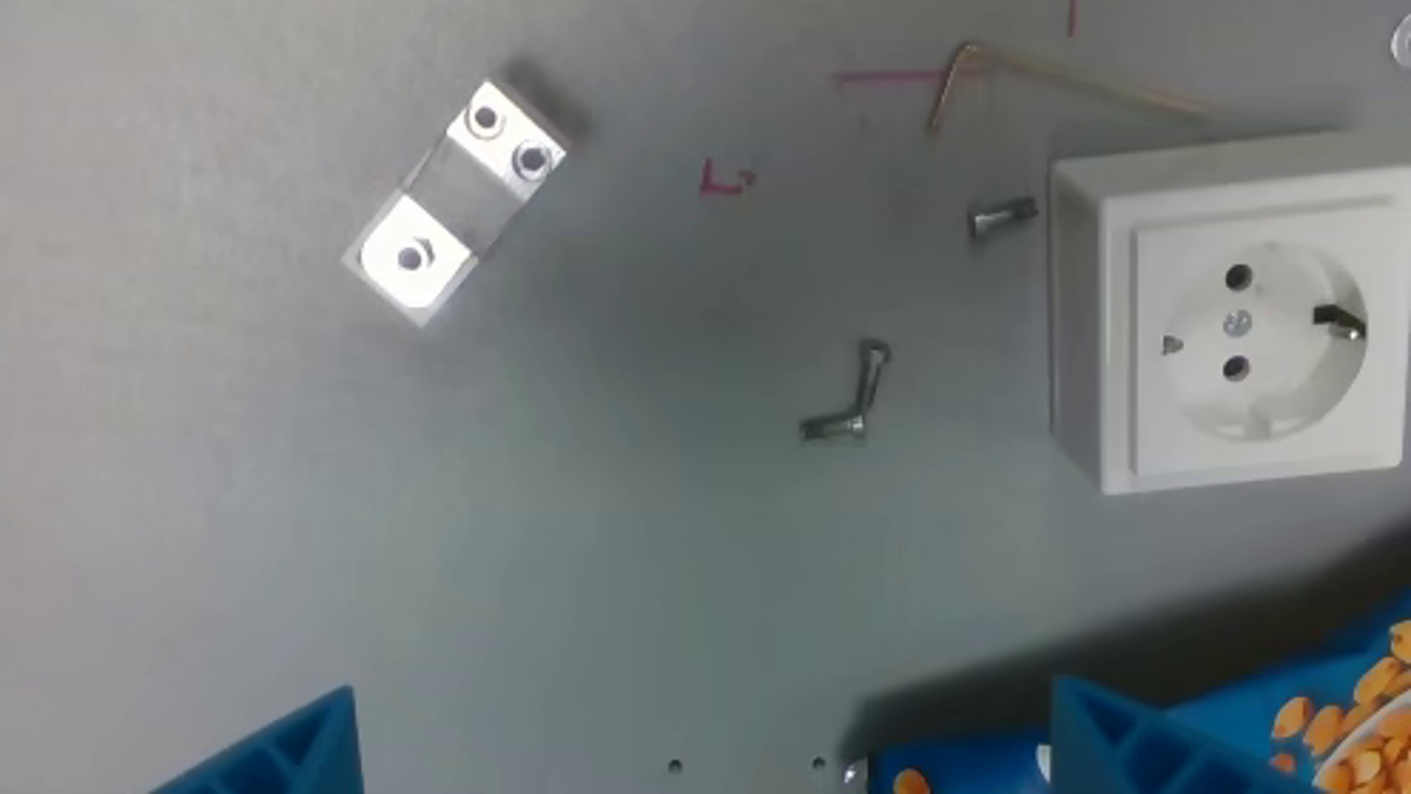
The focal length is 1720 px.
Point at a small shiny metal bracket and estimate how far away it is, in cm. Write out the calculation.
Position in the image: (456, 203)
Endpoints: (379, 295), (533, 108)
Apparent size = √((533 − 379)² + (295 − 108)²) = 242 px
Actual size ≈ 5.4 cm
Distance from the camera = focal length × actual size / apparent size = 1720 × 5.4 / 242 = 38.4 cm
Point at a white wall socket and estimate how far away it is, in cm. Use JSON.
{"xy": [1238, 320], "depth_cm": 36.7}
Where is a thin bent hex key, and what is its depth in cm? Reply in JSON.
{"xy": [1147, 95], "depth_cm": 39.0}
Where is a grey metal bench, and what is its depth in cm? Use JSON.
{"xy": [200, 470], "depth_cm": 42.3}
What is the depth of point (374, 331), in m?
0.41
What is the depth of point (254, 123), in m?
0.39
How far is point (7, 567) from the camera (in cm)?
43.3
